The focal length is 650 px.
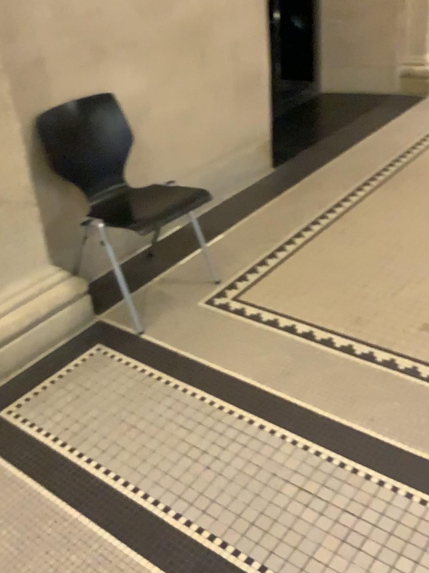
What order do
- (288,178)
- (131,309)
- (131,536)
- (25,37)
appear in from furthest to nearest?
(288,178), (131,309), (25,37), (131,536)

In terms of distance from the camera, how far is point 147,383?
234 cm

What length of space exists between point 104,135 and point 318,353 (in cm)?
127

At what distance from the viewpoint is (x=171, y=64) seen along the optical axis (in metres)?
3.08

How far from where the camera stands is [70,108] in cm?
263

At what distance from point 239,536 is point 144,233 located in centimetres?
116

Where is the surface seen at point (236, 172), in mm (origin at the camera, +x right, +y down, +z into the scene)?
(124, -657, 3740)

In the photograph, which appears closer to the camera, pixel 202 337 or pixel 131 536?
pixel 131 536

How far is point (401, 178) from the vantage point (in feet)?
12.2

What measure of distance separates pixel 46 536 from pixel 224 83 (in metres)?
2.44

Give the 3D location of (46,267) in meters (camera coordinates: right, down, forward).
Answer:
(-0.67, -0.08, 2.57)

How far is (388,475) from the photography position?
1.90m

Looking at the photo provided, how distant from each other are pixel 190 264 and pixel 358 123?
222 cm

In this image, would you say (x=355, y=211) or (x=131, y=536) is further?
(x=355, y=211)

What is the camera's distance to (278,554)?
5.62ft

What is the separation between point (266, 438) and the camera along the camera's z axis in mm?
2070

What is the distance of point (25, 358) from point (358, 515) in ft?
4.37

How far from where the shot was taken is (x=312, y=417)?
214cm

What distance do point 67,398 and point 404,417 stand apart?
1.12 meters

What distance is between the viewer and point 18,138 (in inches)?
91.1

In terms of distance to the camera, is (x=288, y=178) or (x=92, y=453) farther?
(x=288, y=178)

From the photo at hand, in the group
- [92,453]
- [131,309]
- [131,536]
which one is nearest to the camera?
[131,536]

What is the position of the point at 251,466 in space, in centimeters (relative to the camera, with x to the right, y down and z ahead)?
(11, 53, 198)
